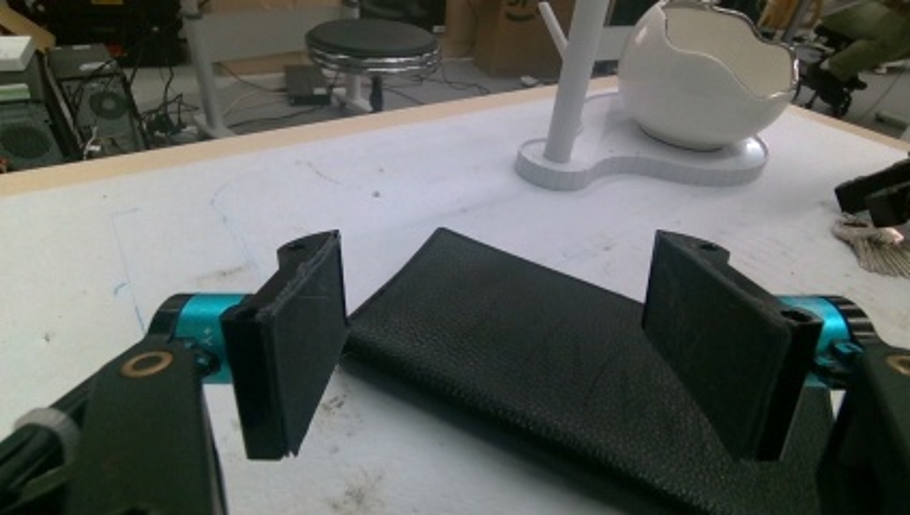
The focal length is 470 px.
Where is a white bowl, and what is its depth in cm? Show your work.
Location: (707, 76)
Edges: (628, 45), (780, 111)
Apparent span = sqrt((780 - 628)**2 + (111 - 45)**2) = 166 px
Real span ~ 12.1 cm
Distance = focal length * real span / apparent span = 470 * 12.1 / 166 = 34.3 cm
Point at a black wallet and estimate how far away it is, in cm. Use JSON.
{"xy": [507, 337], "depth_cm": 19.2}
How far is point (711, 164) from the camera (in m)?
0.365
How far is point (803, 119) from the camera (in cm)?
52.2
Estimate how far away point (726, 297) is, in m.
0.084
